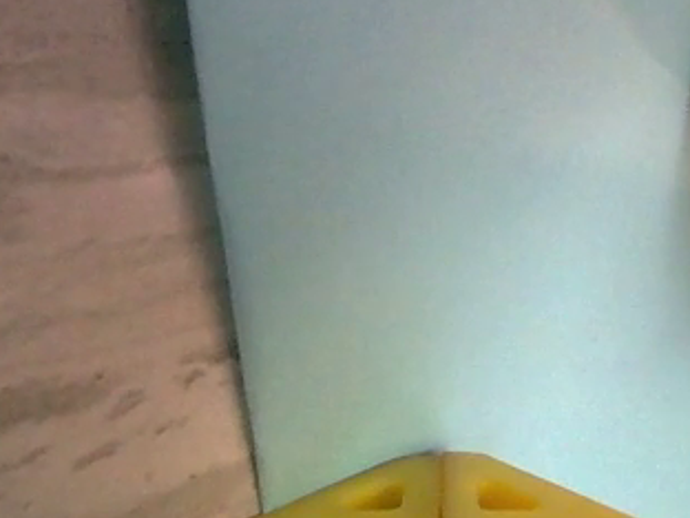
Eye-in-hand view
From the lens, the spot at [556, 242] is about 9.4 centimeters away.
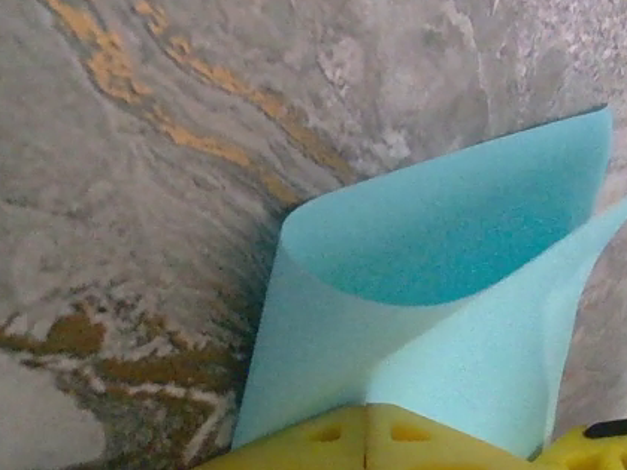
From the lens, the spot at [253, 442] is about 7.8 centimeters away.
